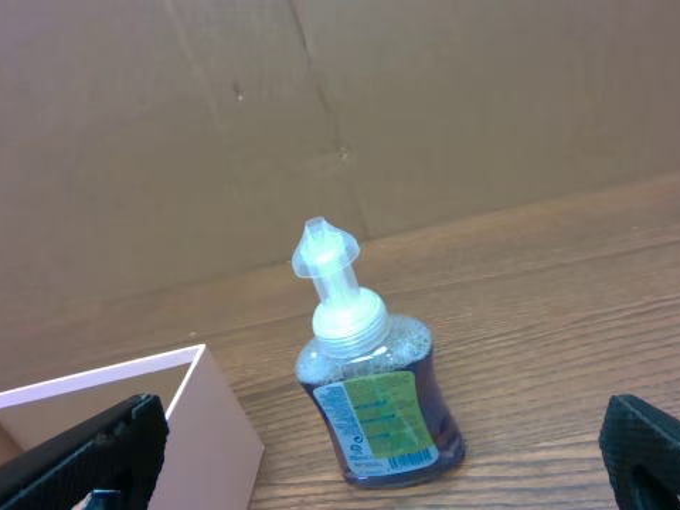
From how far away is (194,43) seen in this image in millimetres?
557

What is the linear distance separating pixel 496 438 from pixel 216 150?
0.487 metres

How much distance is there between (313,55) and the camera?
0.544m

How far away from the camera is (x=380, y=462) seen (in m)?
0.277

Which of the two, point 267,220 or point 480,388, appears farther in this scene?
point 267,220

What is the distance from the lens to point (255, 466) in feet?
1.120

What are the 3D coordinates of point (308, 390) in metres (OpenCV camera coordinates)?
(-0.017, 0.077, 0.263)

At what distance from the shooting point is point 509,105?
536mm

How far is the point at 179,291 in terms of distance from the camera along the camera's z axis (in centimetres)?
70.4

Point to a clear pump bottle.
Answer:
[369, 390]

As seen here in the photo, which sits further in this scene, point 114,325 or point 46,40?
point 114,325

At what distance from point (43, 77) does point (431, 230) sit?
1.733 feet

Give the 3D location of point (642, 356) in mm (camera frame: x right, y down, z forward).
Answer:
(218, 73, 313)

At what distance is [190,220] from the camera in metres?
0.668

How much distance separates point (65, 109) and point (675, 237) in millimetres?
726

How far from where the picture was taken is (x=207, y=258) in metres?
0.693

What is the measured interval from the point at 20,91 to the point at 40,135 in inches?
2.20

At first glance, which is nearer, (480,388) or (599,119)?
(480,388)
